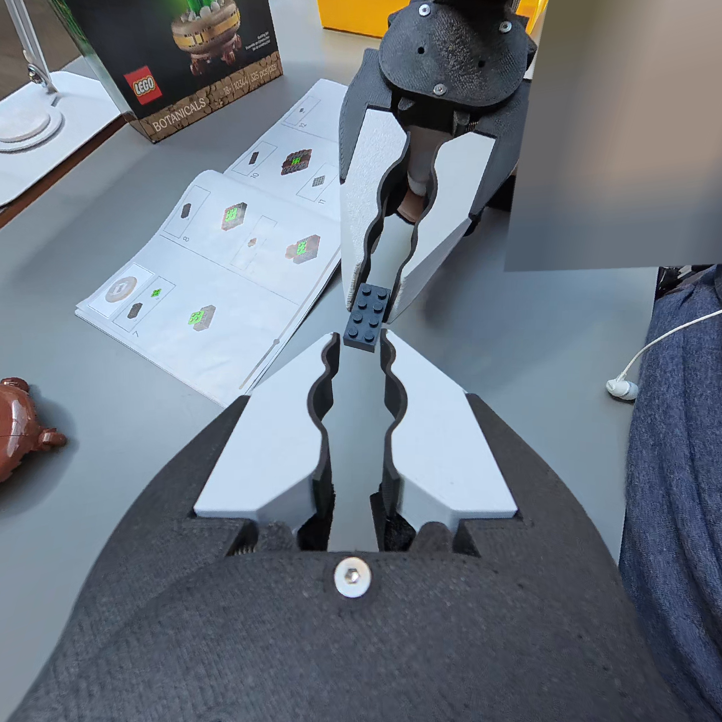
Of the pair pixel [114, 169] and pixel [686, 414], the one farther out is pixel [114, 169].
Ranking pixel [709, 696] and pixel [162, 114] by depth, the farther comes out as pixel [162, 114].
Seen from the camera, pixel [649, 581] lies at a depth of 17.3 centimeters.
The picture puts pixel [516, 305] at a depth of 24.9 centimeters.
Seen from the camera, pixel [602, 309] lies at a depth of 24.4 centimeters.
